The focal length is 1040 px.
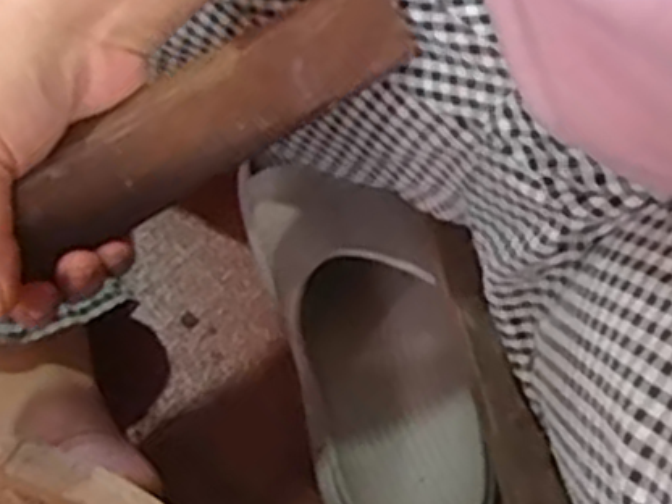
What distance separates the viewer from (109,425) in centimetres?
47.8

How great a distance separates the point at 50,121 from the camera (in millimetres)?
348

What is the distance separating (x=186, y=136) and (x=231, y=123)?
0.017m

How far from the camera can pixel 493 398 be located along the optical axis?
0.459 metres

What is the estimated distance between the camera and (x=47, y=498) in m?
0.310

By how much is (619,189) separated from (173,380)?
0.274 meters

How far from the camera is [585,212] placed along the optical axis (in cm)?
35.6

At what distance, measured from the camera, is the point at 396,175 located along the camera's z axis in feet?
1.501

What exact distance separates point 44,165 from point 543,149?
0.173 m

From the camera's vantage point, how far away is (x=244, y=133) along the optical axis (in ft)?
1.243

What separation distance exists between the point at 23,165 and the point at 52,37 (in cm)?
4.3

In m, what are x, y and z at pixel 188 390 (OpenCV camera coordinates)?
(-0.078, 0.073, 0.539)

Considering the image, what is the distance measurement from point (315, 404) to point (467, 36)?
0.206 metres

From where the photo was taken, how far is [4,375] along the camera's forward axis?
475mm

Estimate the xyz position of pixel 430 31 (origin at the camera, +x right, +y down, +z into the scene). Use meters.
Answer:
(0.034, -0.079, 0.389)

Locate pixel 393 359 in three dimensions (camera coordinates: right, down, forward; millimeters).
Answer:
(29, 55, 531)

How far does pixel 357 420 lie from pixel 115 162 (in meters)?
0.204

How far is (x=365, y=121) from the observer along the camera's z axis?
0.435 meters
